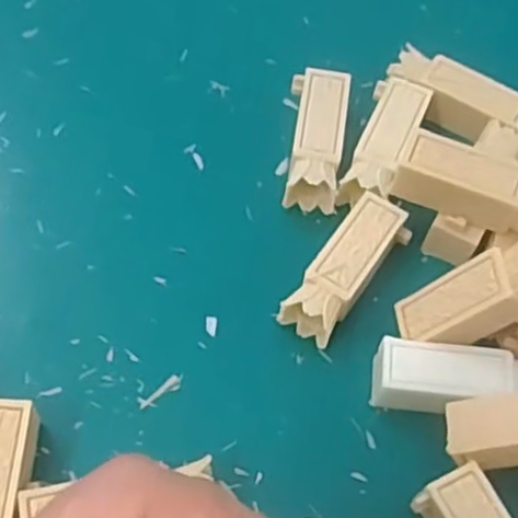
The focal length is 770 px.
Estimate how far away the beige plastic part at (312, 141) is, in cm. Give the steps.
Opposite edges: (323, 69), (308, 213)
Actual size ≈ 6.1 cm
Size in the image = sqrt((323 - 308)^2 + (213 - 69)^2) = 145 px
Depth = focal length * actual size / size in the image = 770 * 6.1 / 145 = 32.4 cm
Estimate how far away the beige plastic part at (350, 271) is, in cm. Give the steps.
Opposite edges: (393, 203), (298, 335)
Actual size ≈ 6.2 cm
Size in the image = sqrt((393 - 298)^2 + (335 - 203)^2) = 163 px
Depth = focal length * actual size / size in the image = 770 * 6.2 / 163 = 29.3 cm
